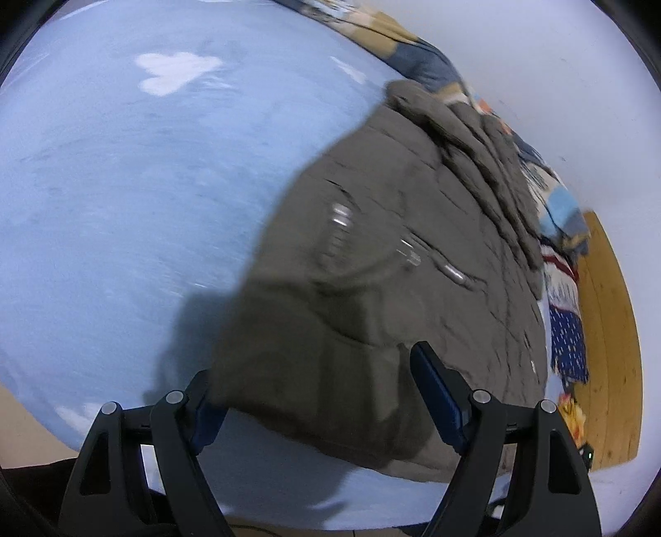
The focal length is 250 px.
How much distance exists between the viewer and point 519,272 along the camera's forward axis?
1.114 feet

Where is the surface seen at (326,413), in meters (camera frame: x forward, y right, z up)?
(0.096, -0.001, -0.057)

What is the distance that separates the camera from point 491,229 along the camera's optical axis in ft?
0.991

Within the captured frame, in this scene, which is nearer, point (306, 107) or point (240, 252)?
point (240, 252)

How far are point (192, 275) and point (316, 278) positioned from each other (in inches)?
2.40

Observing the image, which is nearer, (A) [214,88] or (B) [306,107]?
(A) [214,88]

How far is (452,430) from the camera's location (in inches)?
2.46

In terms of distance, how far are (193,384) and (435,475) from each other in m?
0.163

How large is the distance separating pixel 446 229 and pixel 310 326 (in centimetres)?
17.0

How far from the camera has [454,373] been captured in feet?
0.274

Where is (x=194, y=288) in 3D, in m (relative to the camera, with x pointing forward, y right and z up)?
(0.110, -0.064, -0.005)

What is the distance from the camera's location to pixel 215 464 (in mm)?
86

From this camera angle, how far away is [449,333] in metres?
0.166

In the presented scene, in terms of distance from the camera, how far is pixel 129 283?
0.092 m

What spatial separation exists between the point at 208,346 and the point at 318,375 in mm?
53

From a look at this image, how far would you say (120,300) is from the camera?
3.43 inches

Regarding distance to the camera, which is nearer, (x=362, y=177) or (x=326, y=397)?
(x=326, y=397)
